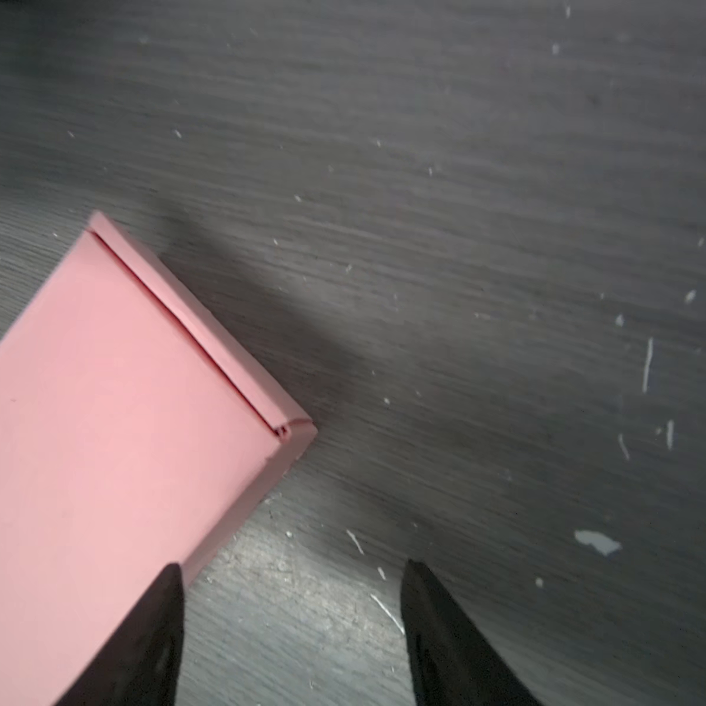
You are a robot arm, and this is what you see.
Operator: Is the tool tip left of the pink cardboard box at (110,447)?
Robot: No.
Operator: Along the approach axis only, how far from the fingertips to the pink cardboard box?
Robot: 4 cm.
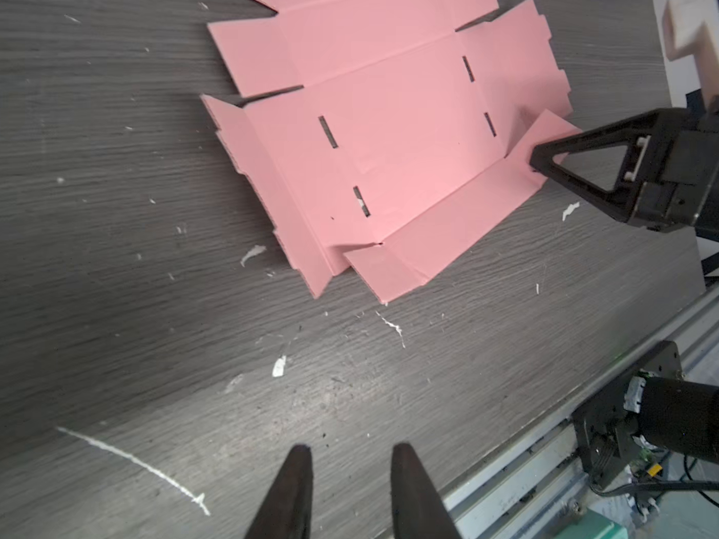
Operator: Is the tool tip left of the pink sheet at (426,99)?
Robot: Yes.
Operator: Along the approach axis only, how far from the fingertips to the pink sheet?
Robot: 21 cm.
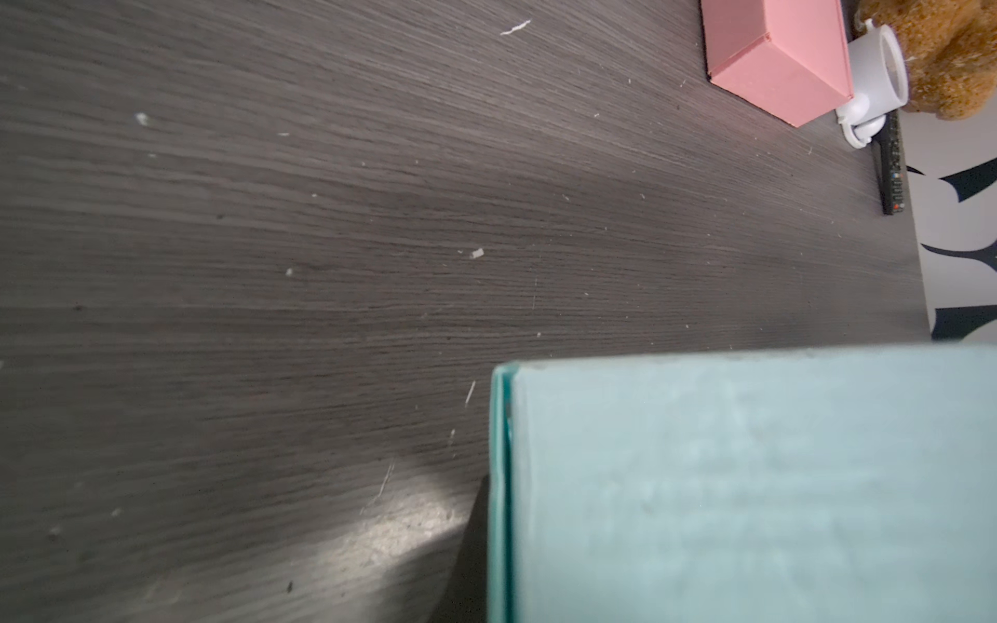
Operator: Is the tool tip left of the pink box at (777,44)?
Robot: Yes.
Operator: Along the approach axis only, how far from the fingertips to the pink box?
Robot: 23 cm.
